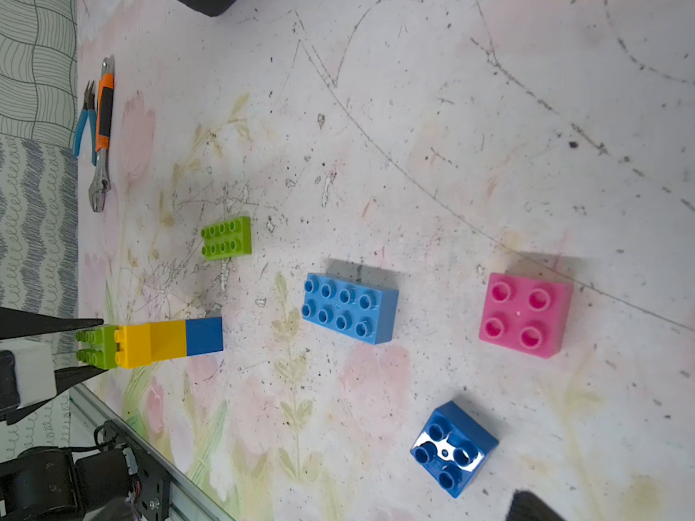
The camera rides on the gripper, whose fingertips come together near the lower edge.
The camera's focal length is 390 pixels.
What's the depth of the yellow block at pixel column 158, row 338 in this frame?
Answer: 32.7 centimetres, roughly.
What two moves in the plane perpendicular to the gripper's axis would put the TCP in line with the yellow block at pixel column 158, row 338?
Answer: Move the gripper 13.6 centimetres left and 8.7 centimetres down.
